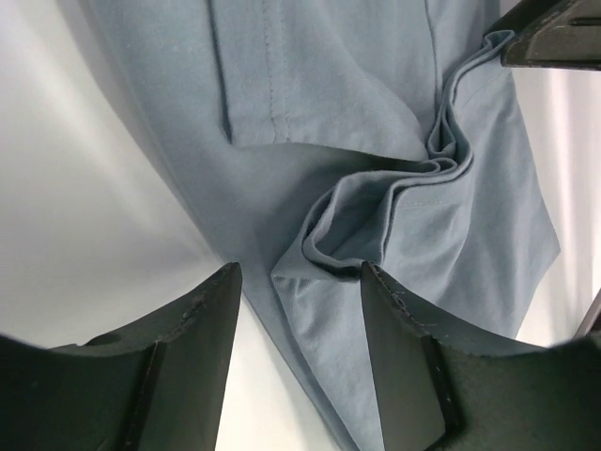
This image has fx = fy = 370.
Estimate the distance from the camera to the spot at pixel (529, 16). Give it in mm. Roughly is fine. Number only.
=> 227
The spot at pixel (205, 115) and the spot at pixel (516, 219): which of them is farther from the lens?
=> spot at pixel (516, 219)
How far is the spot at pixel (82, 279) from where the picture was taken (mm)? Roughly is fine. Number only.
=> 128
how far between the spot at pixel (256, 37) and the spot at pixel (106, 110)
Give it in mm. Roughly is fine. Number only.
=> 58
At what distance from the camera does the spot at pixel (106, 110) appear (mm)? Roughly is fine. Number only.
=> 126
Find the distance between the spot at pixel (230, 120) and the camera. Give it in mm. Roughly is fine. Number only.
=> 136
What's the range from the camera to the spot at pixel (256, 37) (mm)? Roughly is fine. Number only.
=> 130
